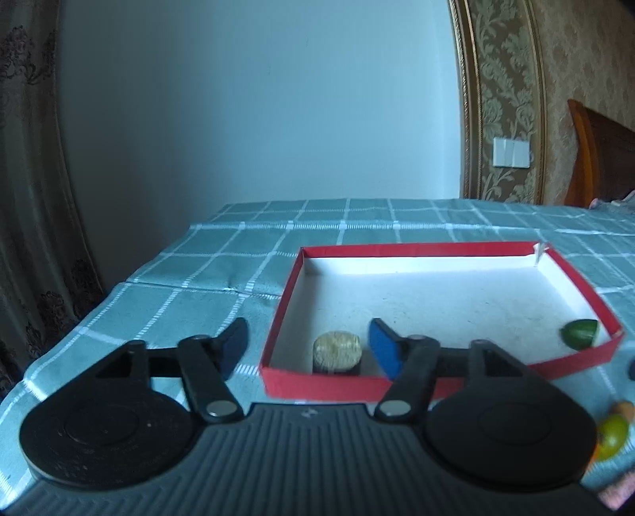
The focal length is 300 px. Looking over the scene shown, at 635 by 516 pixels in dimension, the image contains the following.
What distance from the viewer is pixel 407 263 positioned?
1.088 feet

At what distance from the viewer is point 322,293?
0.315m

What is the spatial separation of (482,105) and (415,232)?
1.918ft

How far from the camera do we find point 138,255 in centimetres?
85.9

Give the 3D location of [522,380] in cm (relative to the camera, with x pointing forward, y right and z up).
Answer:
(6.0, 5.9, -3.5)

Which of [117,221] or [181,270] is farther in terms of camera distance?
[117,221]

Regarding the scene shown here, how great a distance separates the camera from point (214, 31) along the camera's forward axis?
2.073 feet

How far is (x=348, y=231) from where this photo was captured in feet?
1.575

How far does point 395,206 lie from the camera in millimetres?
589

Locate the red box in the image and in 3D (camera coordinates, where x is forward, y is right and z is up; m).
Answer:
(318, 387), at (0.178, 0.006, -0.088)

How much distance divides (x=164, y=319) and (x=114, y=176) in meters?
0.710

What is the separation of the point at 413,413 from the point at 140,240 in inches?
38.12

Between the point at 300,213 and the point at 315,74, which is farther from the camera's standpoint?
the point at 315,74

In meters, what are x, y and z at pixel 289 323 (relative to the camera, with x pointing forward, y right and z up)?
(0.257, -0.017, -0.063)

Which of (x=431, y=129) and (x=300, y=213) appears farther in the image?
(x=431, y=129)

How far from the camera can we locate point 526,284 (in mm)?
280

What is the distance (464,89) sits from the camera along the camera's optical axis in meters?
0.661

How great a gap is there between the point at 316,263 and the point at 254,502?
31.3 cm
